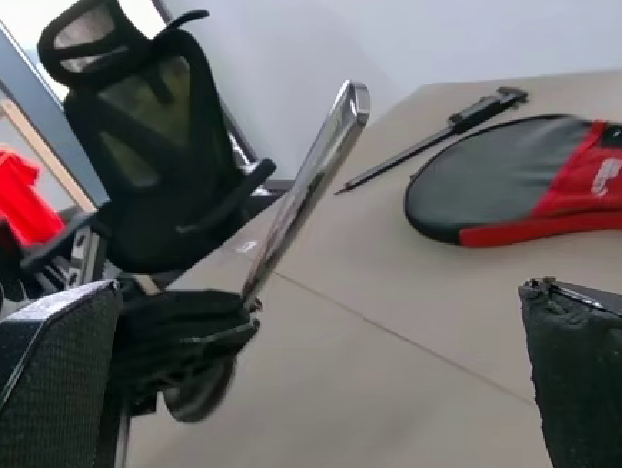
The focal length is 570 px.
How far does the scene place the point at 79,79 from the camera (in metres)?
1.156

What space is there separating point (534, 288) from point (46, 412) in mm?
79

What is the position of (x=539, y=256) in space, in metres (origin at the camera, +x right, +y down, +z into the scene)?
(0.163, 0.017, 0.416)

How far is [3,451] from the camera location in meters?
0.057

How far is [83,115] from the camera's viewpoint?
47.73 inches

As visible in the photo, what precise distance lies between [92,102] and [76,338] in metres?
1.236

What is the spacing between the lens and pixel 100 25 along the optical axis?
109.8 centimetres

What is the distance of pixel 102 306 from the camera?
3.60 inches

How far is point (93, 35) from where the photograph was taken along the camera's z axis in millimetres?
1110

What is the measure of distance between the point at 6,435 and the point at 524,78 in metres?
0.756

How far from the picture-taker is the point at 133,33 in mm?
1096

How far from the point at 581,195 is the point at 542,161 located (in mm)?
70

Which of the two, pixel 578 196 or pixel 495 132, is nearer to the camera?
pixel 578 196

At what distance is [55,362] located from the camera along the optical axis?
0.071 meters

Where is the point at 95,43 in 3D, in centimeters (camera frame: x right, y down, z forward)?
(-43.7, -38.5, 111.8)

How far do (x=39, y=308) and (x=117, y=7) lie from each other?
3.759 feet

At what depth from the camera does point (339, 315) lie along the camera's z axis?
0.453m

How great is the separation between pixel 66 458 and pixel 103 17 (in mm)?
1180

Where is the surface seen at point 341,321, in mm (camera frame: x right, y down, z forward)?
(23, 69, 447)

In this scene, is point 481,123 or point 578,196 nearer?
point 578,196
